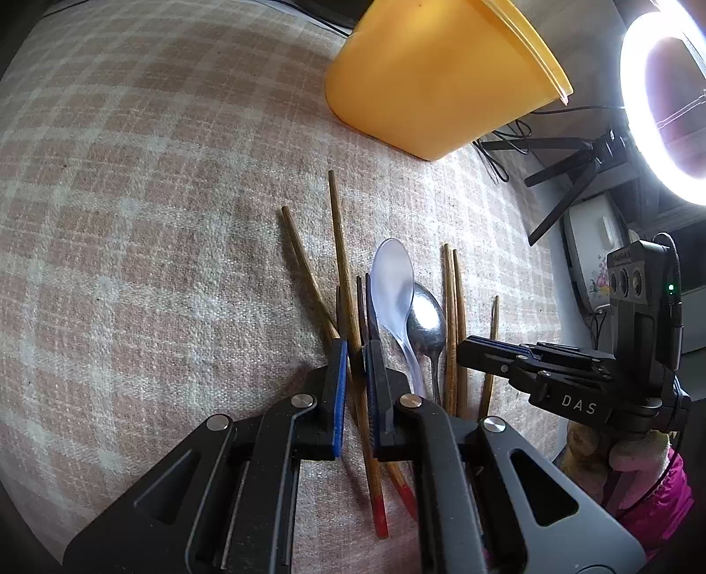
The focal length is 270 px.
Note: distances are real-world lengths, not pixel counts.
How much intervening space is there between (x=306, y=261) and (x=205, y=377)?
0.075 meters

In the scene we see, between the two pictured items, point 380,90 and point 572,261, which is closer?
point 380,90

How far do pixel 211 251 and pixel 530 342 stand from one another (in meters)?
0.316

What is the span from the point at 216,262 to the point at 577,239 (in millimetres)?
624

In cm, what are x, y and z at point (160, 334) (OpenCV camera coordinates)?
(-8.2, 2.3, 9.3)

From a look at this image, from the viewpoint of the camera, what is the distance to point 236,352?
0.110 m

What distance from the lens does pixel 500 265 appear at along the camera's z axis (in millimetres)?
249

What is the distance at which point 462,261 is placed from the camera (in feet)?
0.693

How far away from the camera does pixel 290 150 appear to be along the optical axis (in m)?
0.146

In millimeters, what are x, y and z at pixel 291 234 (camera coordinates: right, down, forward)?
(-32, -23, 135)

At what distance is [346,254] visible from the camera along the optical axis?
0.146 metres

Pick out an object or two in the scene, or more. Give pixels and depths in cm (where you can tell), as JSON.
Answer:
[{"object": "yellow bucket", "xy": [437, 75], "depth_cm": 12.0}, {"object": "black tripod", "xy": [574, 190], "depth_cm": 24.9}, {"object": "checked cloth", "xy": [133, 221], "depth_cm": 9.3}, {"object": "red-tipped chopstick", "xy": [340, 247], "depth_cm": 14.6}, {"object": "ring light", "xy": [662, 111]}, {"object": "clear plastic spoon", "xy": [392, 283]}]

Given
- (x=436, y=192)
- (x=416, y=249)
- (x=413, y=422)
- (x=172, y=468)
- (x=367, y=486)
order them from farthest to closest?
(x=436, y=192) > (x=416, y=249) > (x=367, y=486) > (x=413, y=422) > (x=172, y=468)

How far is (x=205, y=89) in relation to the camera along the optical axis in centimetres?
12.2

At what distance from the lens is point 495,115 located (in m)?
0.144

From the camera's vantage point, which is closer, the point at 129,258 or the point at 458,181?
the point at 129,258

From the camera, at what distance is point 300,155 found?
0.150m

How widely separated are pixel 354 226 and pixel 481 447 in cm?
13.2
